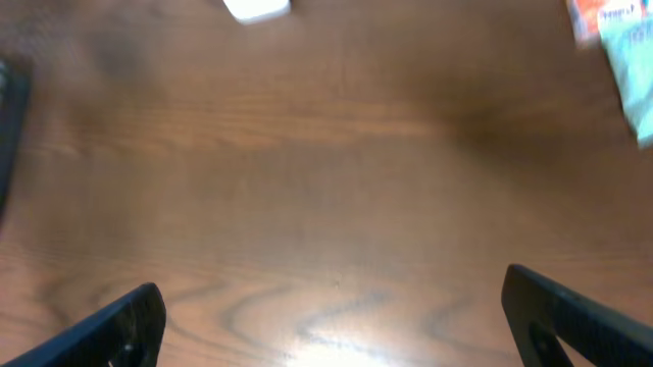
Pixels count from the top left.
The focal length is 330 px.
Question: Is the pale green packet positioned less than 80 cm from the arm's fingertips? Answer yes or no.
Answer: Yes.

